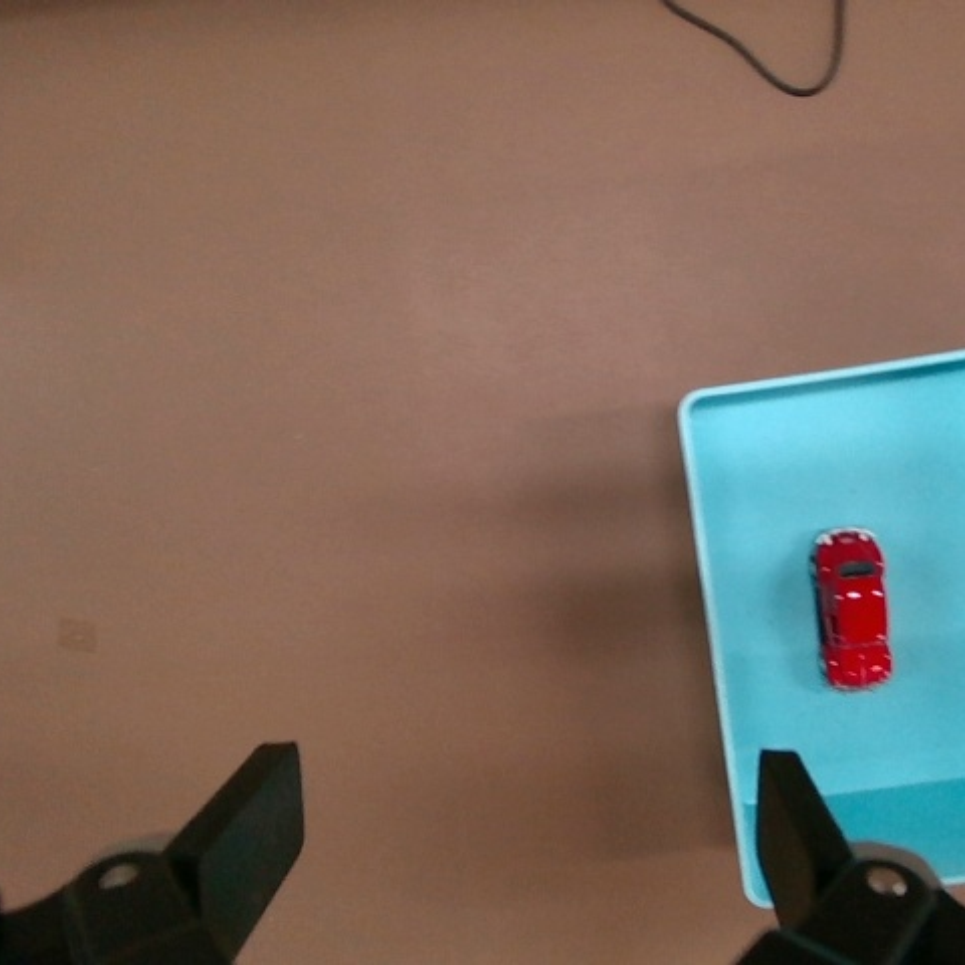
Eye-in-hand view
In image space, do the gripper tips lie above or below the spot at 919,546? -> below
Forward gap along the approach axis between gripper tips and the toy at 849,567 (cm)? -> 34.6
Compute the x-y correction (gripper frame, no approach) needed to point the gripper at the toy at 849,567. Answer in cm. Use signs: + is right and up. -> (+18.7, -3.5)
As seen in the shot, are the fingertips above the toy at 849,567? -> no
